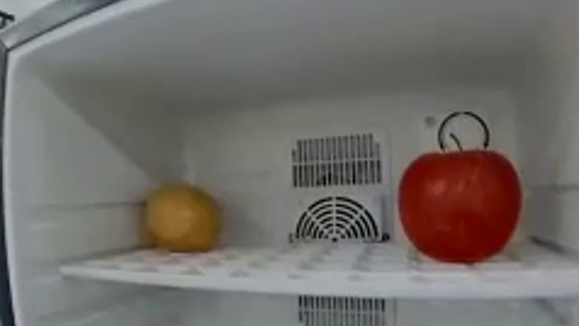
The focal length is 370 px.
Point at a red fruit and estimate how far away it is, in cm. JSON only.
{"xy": [461, 200], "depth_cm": 20.2}
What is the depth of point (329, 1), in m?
0.181
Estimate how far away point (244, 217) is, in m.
0.385
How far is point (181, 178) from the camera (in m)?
0.401
